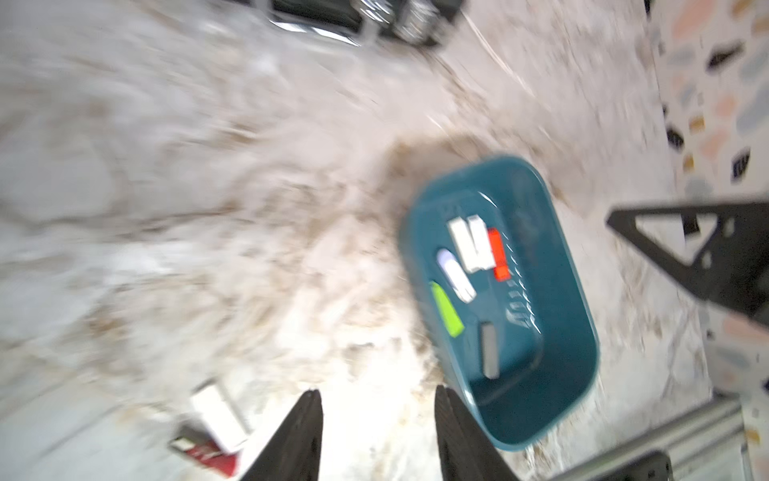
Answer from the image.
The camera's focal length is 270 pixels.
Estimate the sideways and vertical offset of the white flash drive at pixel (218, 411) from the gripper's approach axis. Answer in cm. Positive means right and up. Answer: [-13.4, -12.5]
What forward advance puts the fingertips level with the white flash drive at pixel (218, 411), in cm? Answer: 7.9
